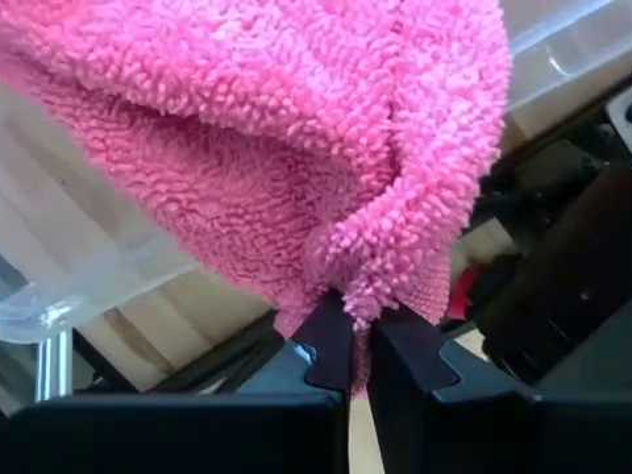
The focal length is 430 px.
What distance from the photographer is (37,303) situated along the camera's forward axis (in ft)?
1.19

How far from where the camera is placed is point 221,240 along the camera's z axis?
0.434ft

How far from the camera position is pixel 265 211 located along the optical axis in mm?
129

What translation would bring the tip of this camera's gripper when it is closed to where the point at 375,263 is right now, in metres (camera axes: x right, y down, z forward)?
(0.000, -0.012, -0.016)

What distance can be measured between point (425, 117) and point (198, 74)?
58 mm

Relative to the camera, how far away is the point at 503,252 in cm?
24.6

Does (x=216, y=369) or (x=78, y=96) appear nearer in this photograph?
(x=78, y=96)

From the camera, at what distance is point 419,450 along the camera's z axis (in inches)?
2.53

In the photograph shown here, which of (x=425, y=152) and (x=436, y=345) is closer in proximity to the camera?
(x=436, y=345)

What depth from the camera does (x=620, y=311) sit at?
0.10m

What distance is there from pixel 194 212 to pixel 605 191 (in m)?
0.12

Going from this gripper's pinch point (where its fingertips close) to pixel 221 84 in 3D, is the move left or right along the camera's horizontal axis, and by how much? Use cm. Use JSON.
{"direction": "left", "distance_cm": 3.7}

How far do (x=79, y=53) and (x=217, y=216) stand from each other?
56 mm

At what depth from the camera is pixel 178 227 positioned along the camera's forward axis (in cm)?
13.1

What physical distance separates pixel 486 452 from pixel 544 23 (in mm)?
225

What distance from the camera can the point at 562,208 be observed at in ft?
0.57

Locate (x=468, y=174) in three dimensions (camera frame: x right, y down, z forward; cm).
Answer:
(3.3, -1.4, 9.4)

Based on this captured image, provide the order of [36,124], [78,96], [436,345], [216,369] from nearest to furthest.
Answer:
[436,345]
[78,96]
[36,124]
[216,369]

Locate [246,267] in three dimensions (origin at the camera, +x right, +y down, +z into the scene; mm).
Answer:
(-21, 10, 134)

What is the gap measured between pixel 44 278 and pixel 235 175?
305 millimetres

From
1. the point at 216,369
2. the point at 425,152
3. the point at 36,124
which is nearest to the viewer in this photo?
the point at 425,152

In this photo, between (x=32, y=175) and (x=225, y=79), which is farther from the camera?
(x=32, y=175)

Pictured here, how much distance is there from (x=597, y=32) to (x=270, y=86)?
18.3cm

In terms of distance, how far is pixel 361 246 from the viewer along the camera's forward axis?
0.09 metres

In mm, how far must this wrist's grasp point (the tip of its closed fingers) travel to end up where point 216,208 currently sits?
55

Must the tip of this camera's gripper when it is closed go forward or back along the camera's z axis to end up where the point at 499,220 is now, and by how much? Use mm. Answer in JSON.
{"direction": "forward", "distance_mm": 121}

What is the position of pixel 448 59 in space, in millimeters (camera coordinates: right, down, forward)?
(32, -43, 104)
